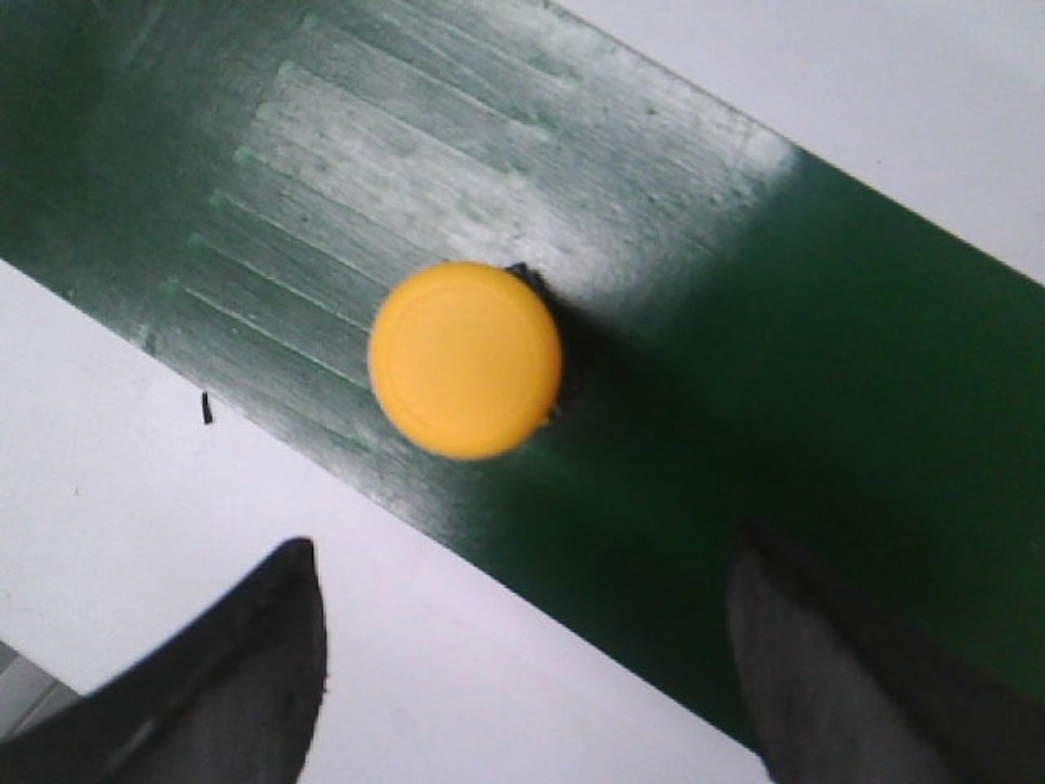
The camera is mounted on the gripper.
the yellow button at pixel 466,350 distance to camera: 151 mm.
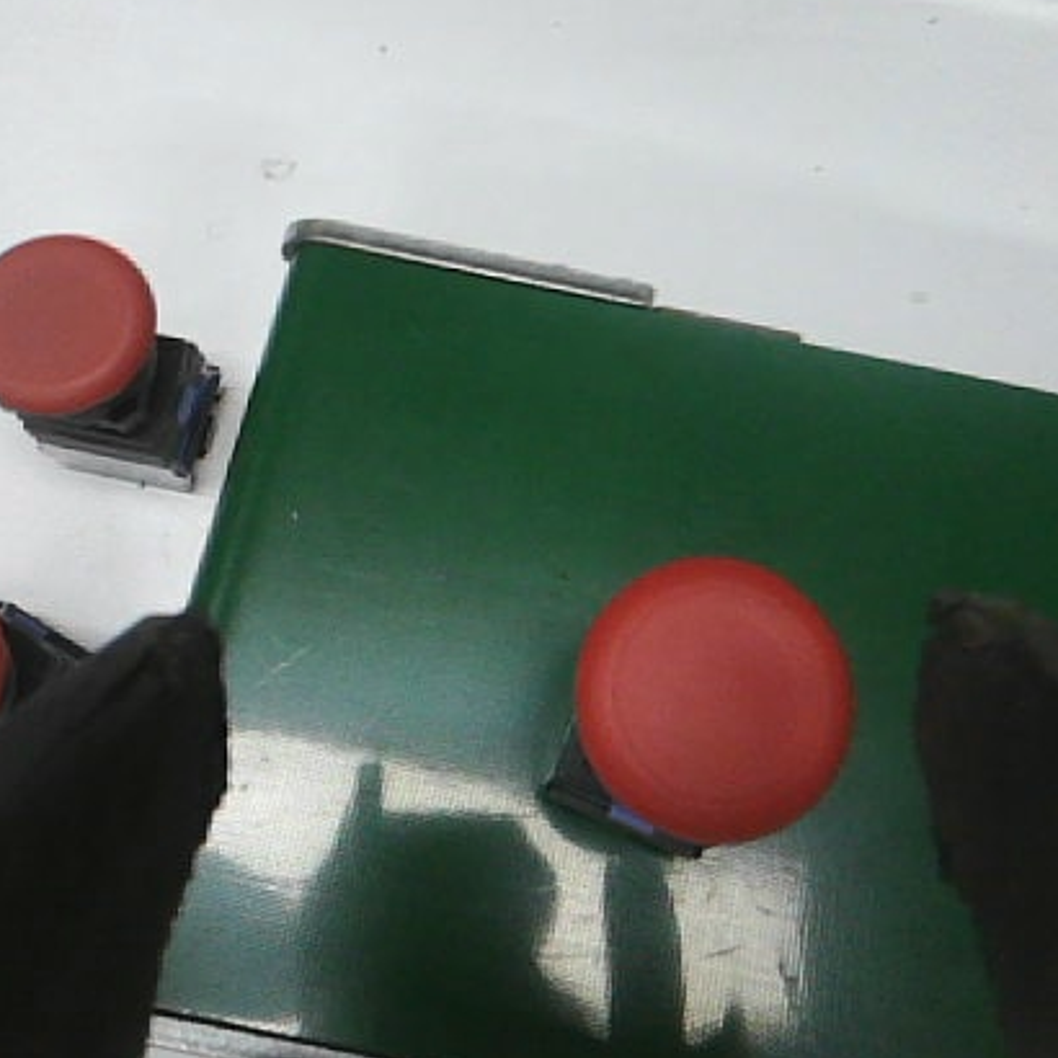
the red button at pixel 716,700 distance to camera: 173 mm.
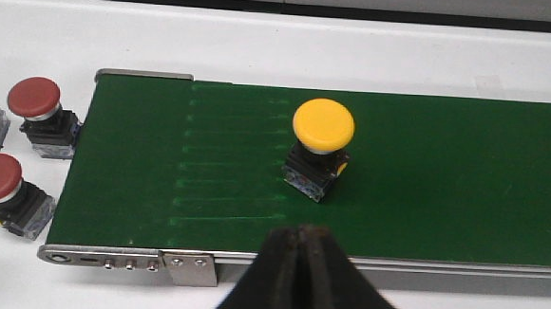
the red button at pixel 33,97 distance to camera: 359 mm.
